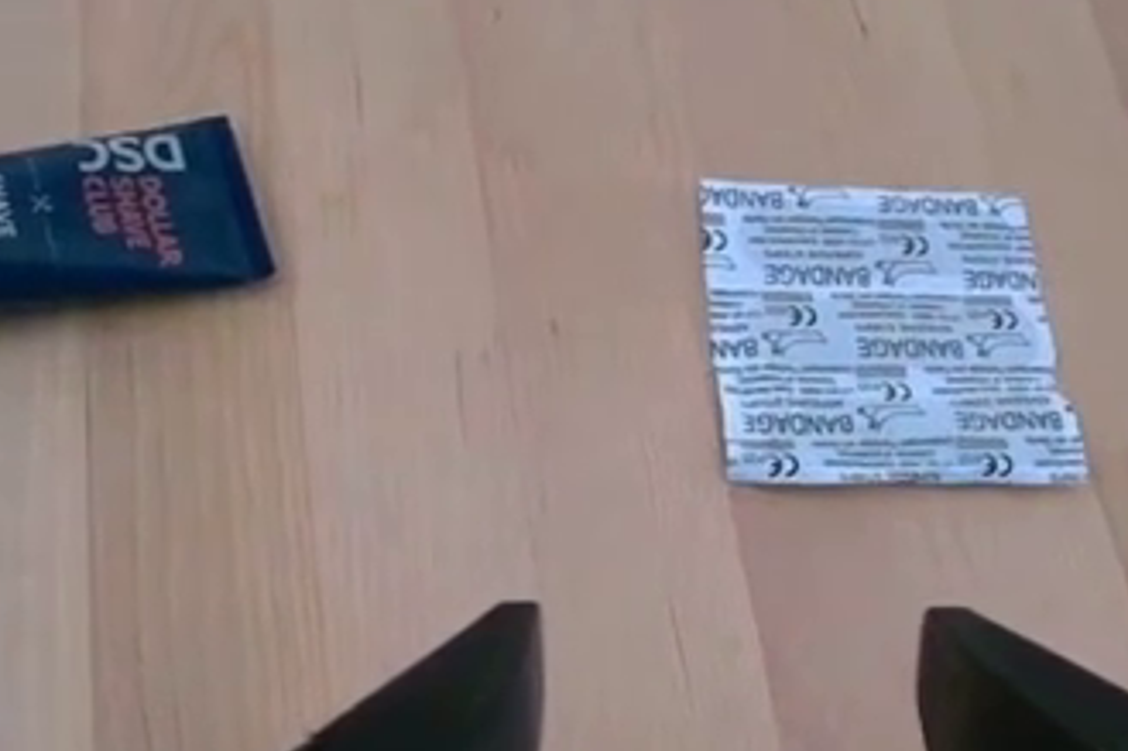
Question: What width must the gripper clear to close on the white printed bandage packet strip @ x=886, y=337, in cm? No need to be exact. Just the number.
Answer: 9

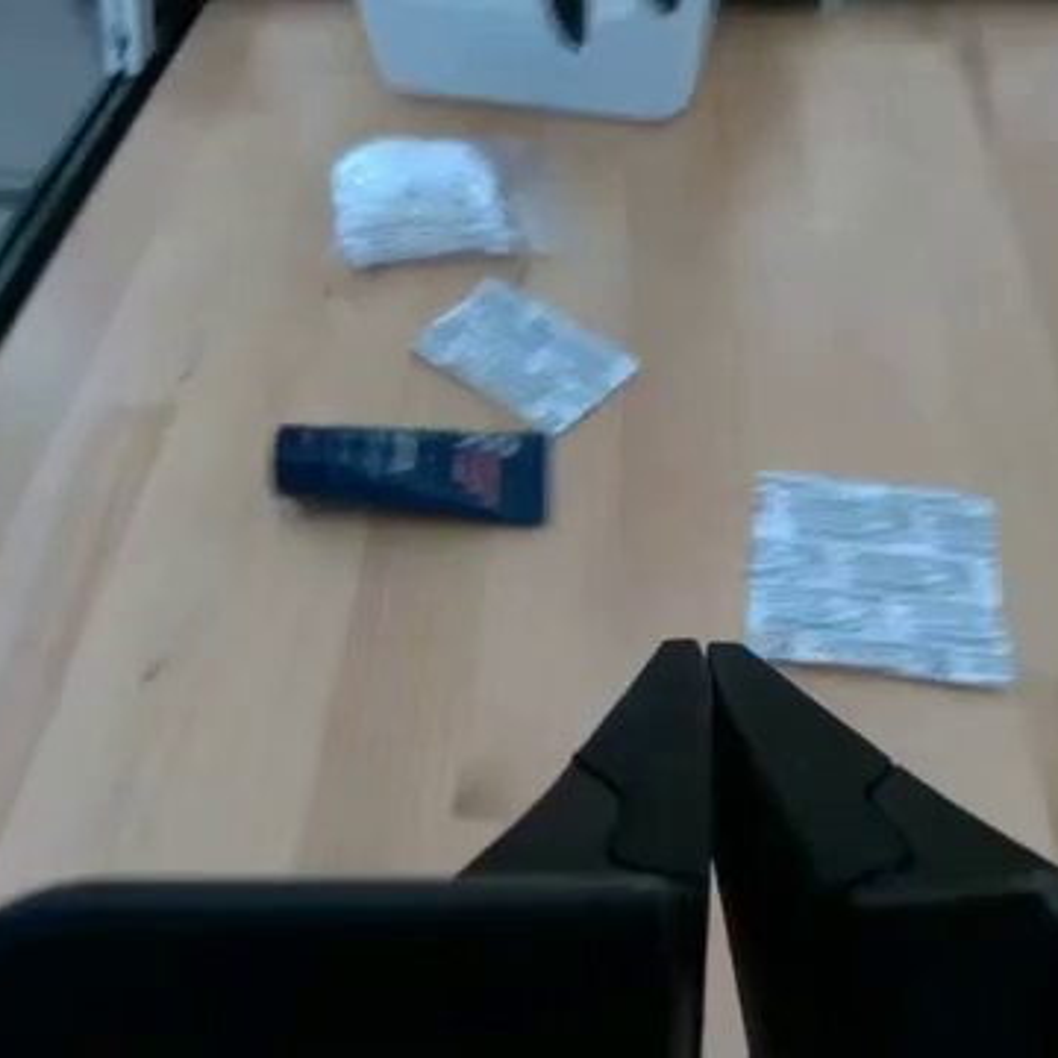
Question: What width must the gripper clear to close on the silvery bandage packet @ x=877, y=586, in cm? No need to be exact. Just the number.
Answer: 9

